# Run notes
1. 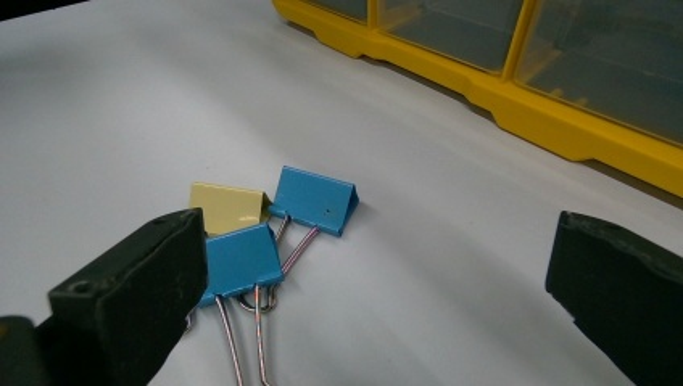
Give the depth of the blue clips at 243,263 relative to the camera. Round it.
approximately 16 cm
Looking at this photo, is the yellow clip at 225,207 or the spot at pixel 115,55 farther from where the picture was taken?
the spot at pixel 115,55
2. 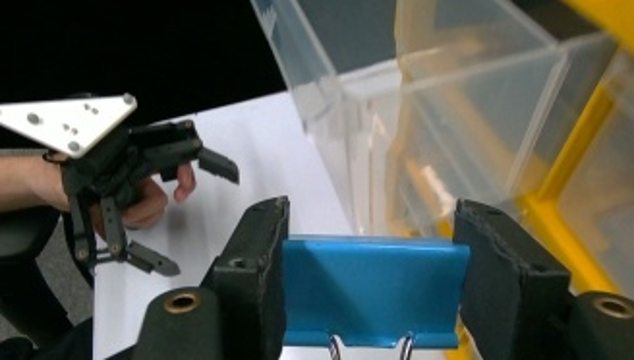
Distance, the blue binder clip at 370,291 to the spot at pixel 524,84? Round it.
approximately 9 cm
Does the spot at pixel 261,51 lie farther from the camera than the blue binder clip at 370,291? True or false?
true
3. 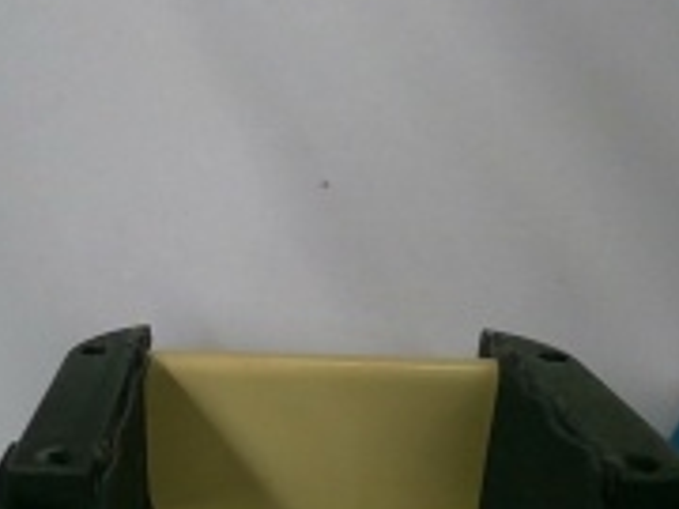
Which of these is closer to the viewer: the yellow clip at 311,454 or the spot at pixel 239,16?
the yellow clip at 311,454
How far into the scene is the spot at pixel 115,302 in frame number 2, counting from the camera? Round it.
approximately 40 cm
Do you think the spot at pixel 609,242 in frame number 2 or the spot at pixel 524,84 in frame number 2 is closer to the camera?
the spot at pixel 524,84 in frame number 2
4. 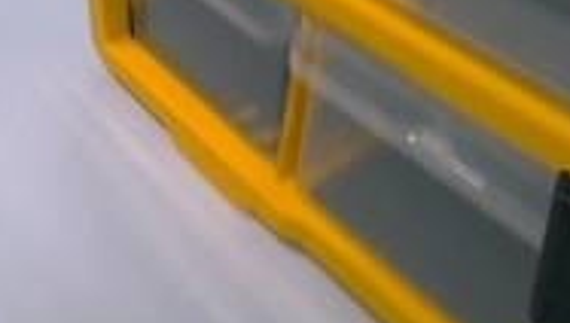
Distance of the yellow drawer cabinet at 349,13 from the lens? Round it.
approximately 20 cm
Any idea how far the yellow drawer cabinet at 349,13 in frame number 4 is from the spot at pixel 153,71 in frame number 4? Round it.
approximately 14 cm
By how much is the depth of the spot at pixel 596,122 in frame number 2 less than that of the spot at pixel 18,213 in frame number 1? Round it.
7 cm
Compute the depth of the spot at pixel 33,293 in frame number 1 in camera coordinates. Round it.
approximately 17 cm
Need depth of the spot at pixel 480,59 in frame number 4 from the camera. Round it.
approximately 19 cm
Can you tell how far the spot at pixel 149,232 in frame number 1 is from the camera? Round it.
approximately 7 cm
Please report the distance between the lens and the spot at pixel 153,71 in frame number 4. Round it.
approximately 32 cm
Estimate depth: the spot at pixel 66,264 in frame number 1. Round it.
approximately 18 cm
